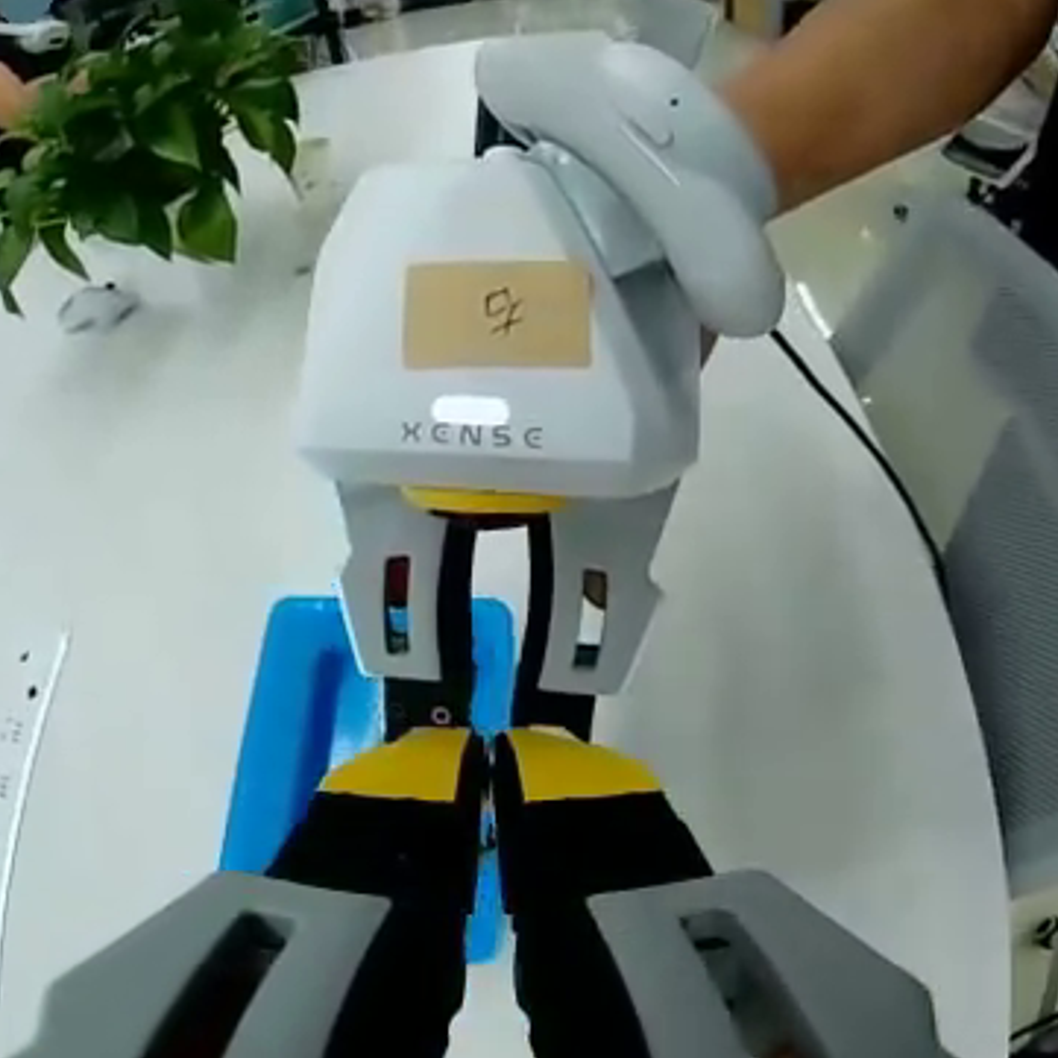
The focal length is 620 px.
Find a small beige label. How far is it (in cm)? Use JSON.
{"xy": [476, 315], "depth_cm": 8.2}
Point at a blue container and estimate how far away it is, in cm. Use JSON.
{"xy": [317, 713], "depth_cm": 30.3}
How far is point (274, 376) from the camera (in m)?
0.509
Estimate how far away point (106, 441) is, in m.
0.488
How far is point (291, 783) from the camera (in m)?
0.271
